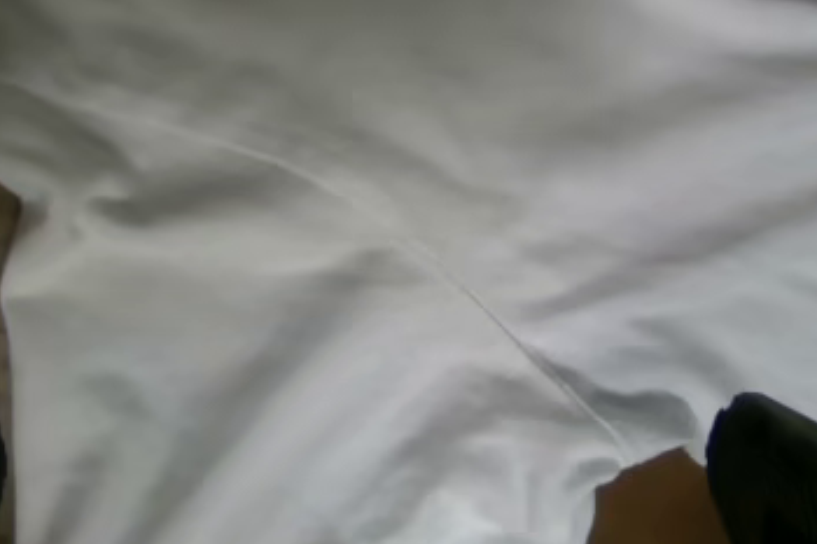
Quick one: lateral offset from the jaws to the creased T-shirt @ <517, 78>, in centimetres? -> right 4.2
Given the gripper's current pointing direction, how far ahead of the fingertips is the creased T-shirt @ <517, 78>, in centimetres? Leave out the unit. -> 11.6
